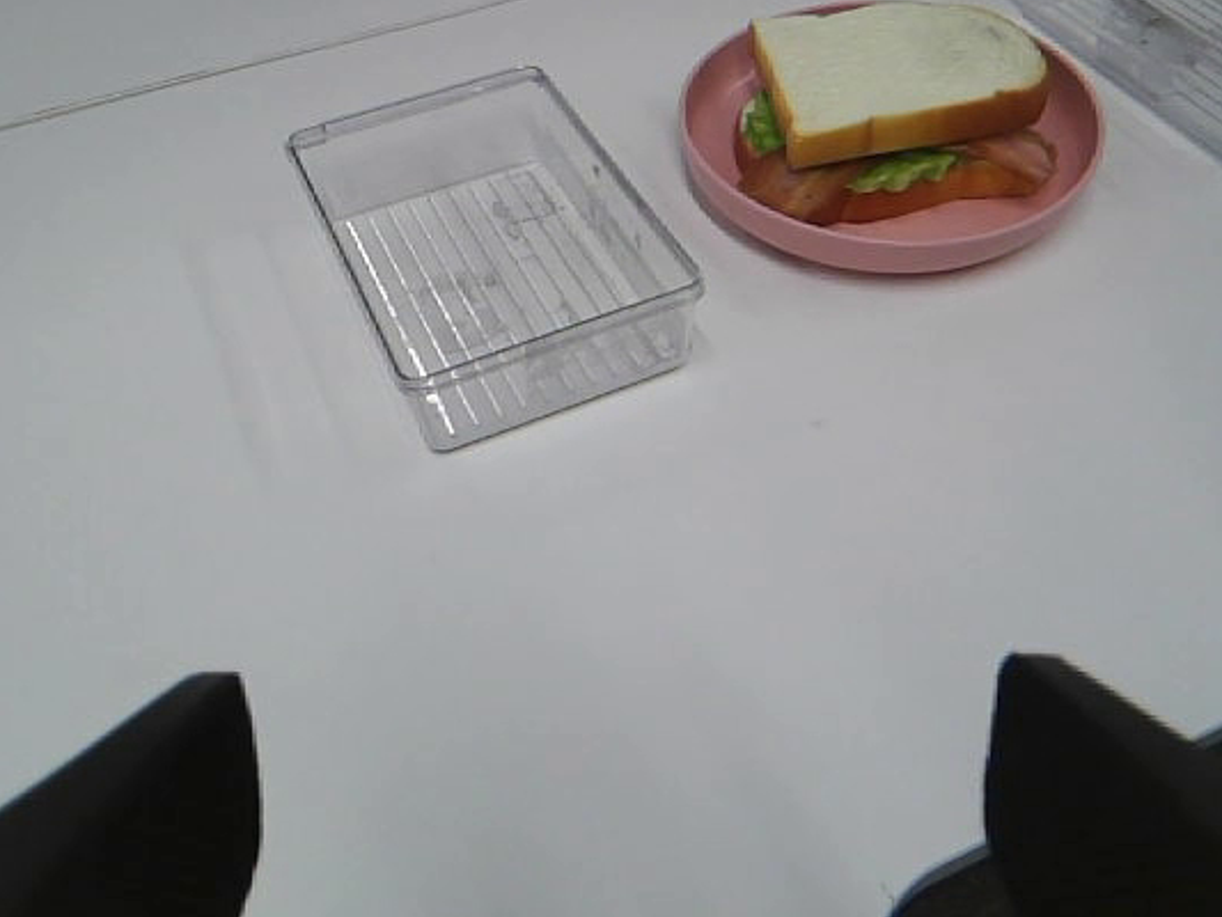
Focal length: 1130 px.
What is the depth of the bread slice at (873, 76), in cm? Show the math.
Real span: about 13.2 cm
Endpoints: (772, 94), (1039, 49)
Span in pixels = sqrt((1039 - 772)^2 + (94 - 49)^2) = 271 px
Distance from the camera = focal length * real span / span in pixels = 1130 * 13.2 / 271 = 55.0 cm
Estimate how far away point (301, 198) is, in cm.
58.8
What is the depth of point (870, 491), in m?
0.447
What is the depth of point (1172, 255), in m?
0.533
